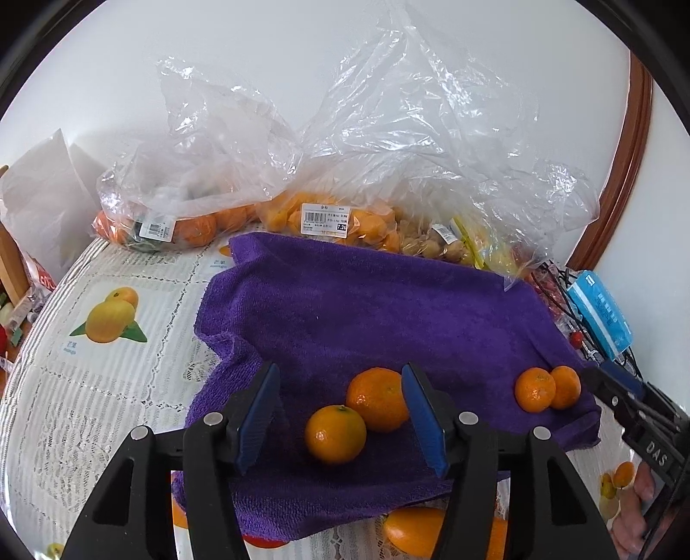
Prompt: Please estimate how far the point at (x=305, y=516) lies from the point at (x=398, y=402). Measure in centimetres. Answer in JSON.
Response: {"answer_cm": 8.3}

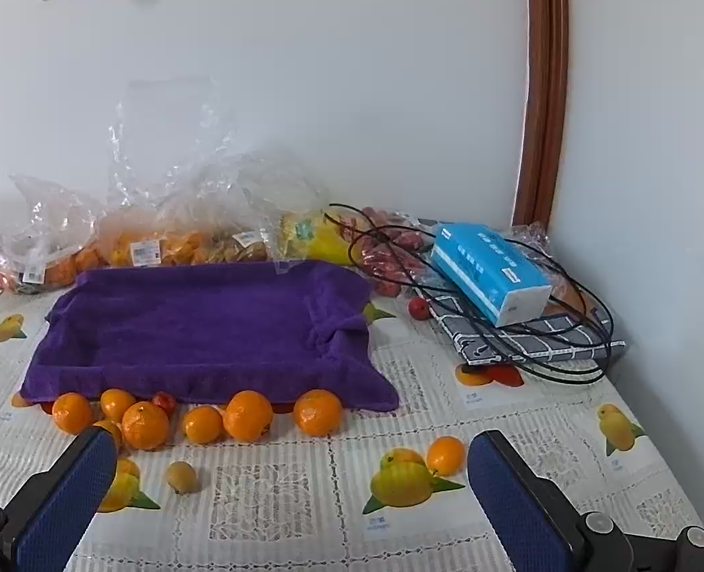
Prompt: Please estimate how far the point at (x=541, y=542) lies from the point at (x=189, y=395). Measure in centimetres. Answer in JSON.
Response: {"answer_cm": 35.6}

